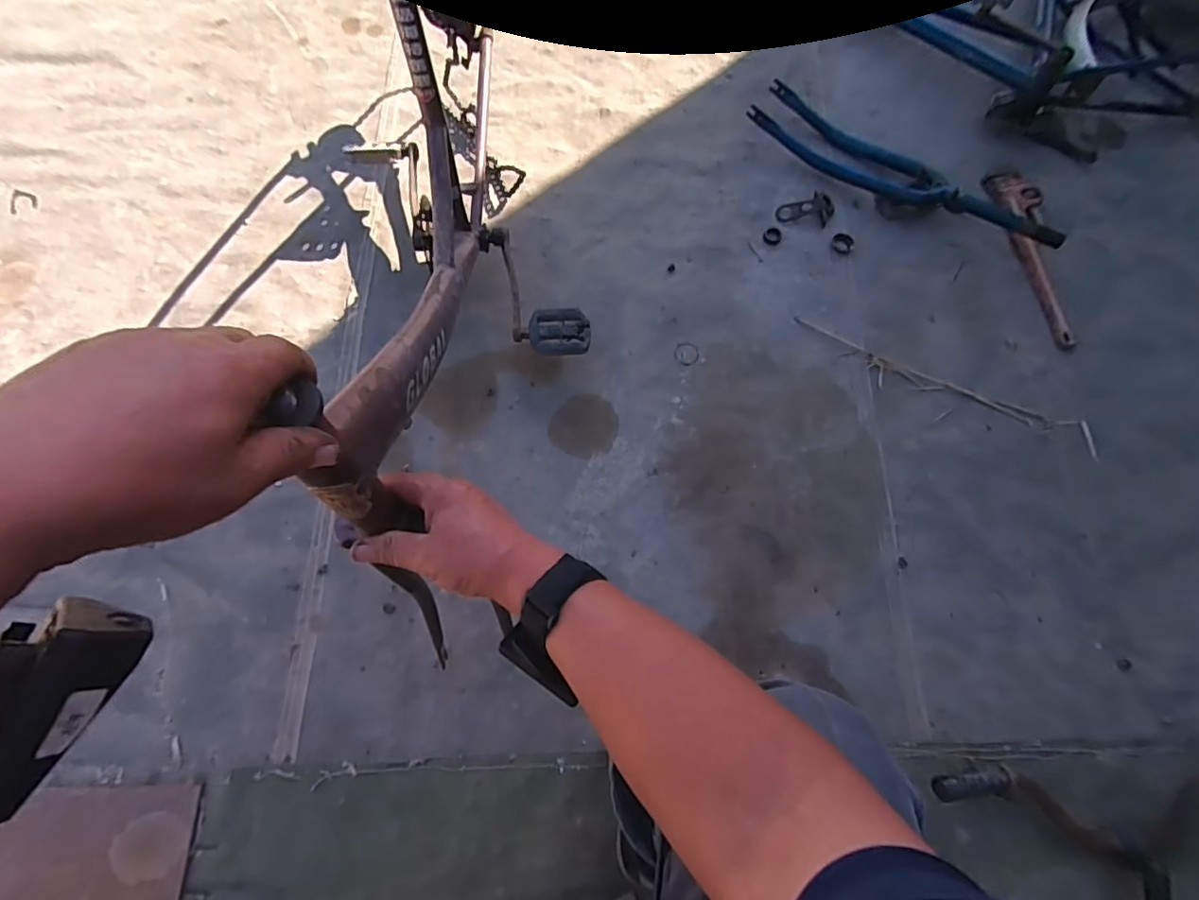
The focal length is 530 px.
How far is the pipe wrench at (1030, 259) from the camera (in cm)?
101.0
